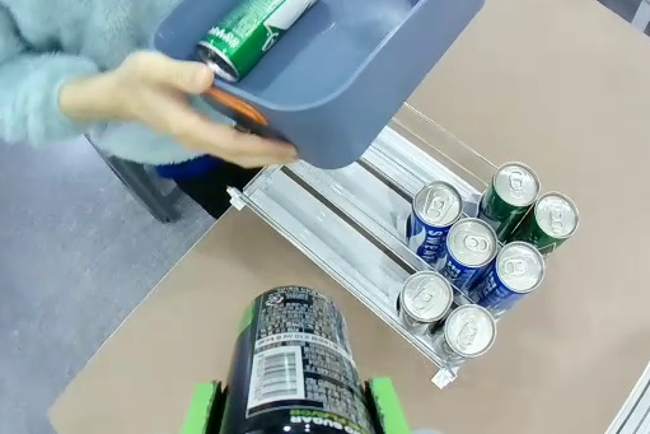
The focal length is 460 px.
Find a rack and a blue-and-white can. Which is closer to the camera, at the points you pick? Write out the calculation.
Rack: pixel (342, 217), depth ~ 60.9 cm
Blue-and-white can: pixel (436, 204), depth ~ 45.1 cm
Depths: 45.1 < 60.9
Answer: blue-and-white can
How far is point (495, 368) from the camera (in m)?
0.522
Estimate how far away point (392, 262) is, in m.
0.576
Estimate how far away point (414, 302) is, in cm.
44.2
